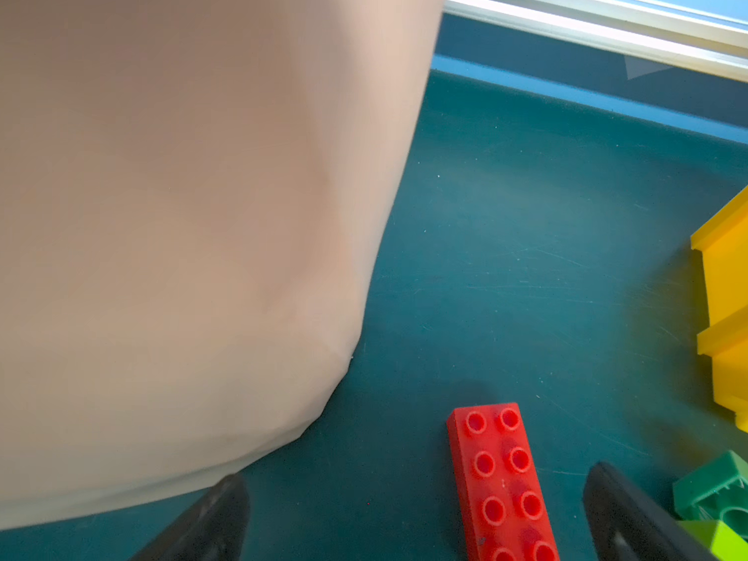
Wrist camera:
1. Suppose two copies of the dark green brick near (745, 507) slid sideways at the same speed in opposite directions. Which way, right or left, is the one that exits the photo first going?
right
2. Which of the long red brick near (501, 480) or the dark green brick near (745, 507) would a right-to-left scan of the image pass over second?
the long red brick
